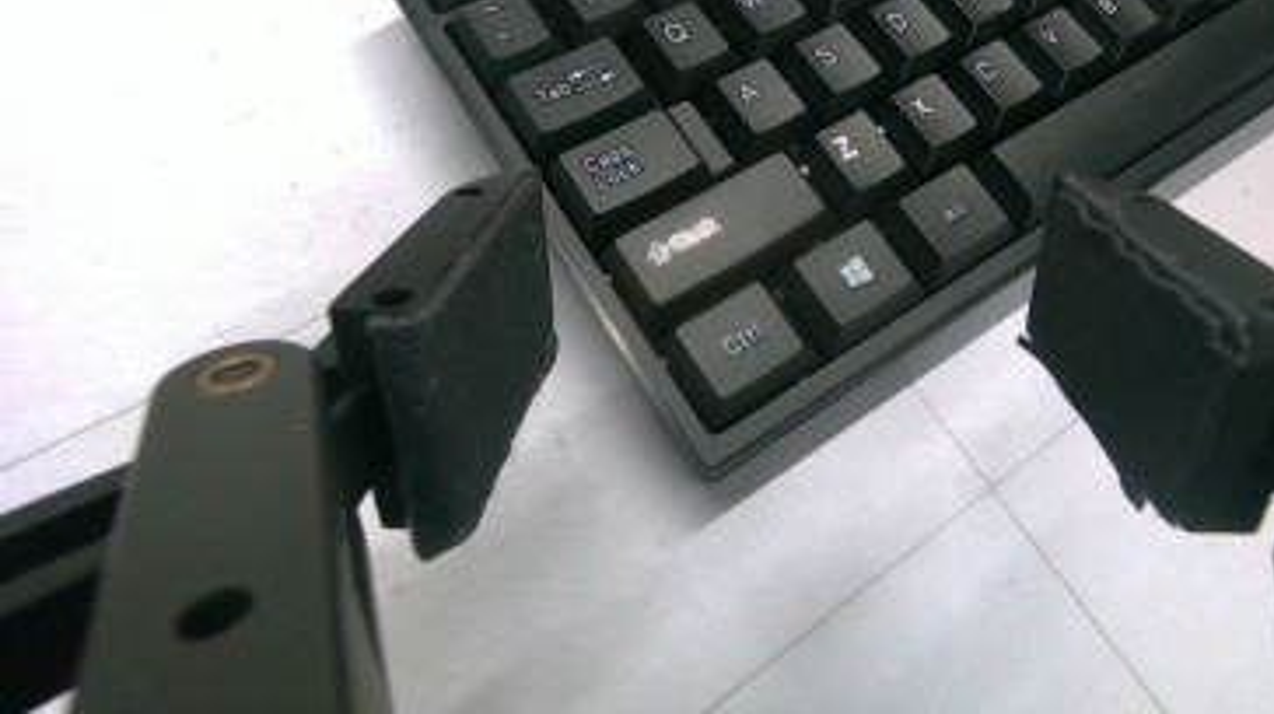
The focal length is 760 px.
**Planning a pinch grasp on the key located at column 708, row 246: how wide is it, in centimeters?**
I'd estimate 1.7 cm.

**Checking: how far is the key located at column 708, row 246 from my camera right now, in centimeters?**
13.0 cm.

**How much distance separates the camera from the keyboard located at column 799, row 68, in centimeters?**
Close to 14.9 cm.

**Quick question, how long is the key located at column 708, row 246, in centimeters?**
Approximately 3.9 cm.

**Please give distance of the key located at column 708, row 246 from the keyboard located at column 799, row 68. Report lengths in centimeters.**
~4.5 cm

